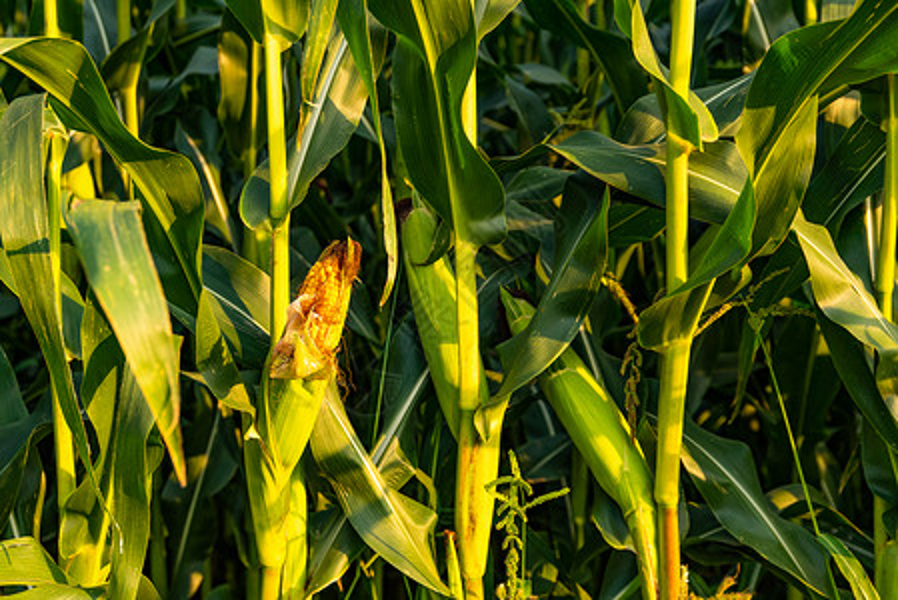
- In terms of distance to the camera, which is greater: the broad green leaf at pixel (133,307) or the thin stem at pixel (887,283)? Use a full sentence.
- Of the broad green leaf at pixel (133,307) and the thin stem at pixel (887,283), the camera is farther from the thin stem.
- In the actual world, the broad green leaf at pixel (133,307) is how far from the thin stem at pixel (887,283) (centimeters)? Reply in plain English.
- Straight-line distance, the broad green leaf at pixel (133,307) to the thin stem at pixel (887,283): 80.2cm.
